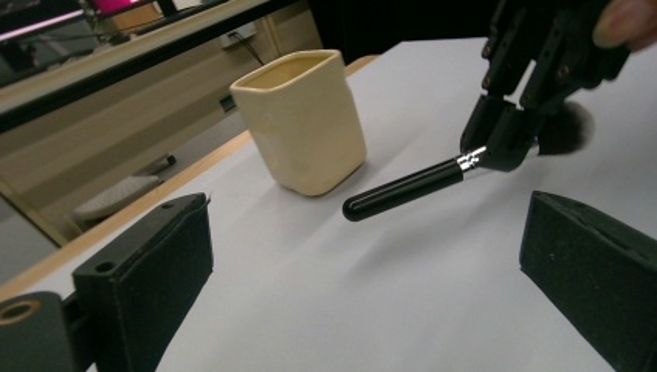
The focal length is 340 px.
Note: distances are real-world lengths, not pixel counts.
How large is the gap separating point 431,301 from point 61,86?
1150 mm

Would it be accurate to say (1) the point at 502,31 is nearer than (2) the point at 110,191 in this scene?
Yes

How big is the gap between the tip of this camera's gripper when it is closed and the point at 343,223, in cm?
16.4

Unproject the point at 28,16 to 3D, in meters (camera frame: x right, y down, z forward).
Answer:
(-1.166, -0.659, 1.299)

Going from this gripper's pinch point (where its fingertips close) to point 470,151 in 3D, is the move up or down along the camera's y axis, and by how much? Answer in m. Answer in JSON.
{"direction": "up", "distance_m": 0.030}

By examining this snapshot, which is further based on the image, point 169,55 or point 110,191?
point 110,191

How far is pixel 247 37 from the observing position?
147.1 centimetres

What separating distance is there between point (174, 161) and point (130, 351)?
2.25 meters

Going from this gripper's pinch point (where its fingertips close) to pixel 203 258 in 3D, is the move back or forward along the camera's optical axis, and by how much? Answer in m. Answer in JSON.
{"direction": "back", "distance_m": 0.024}

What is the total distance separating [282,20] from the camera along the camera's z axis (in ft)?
5.14

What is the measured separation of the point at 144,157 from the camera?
1.38 meters

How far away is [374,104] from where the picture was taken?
0.44 meters

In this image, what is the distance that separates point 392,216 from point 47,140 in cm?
135.1

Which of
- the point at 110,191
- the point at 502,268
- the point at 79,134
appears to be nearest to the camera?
the point at 502,268

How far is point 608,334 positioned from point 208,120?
159.0 cm

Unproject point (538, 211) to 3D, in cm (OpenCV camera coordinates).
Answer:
(5.4, 0.7, 8.7)

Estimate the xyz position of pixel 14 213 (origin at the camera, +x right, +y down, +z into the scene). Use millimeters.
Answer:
(-1033, 89, 1096)

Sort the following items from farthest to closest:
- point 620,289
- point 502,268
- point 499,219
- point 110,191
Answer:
1. point 110,191
2. point 499,219
3. point 502,268
4. point 620,289

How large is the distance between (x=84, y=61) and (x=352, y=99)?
130.3 cm

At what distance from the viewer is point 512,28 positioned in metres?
0.20

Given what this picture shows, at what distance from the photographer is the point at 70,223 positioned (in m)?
1.53

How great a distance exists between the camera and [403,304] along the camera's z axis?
0.659 ft

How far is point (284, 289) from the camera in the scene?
238mm

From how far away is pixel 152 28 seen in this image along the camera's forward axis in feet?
4.62

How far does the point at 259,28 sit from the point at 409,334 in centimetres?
157.7

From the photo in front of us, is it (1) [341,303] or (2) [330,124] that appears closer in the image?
(1) [341,303]

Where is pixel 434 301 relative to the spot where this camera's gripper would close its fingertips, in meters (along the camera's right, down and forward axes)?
(0.052, 0.060, 0.083)
